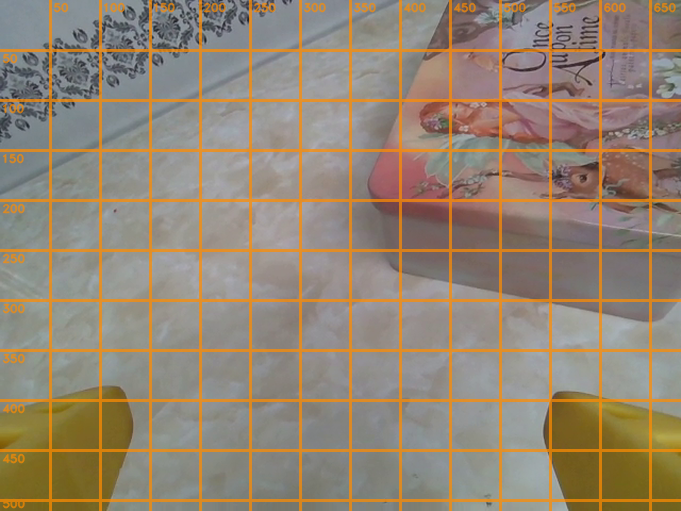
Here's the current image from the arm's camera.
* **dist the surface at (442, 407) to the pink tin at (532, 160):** 0.150 m.
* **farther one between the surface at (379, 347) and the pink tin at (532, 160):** The surface at (379, 347).
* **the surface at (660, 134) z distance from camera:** 0.217 m.
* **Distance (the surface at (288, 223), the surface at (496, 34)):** 0.213 m.
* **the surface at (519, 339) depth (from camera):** 0.259 m.
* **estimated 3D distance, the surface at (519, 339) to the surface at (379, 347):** 0.088 m.
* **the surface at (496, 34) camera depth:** 0.299 m.
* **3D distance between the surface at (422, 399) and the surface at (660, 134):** 0.194 m.
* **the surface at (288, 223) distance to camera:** 0.361 m.
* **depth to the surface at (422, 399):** 0.253 m.
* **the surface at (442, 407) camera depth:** 0.248 m.
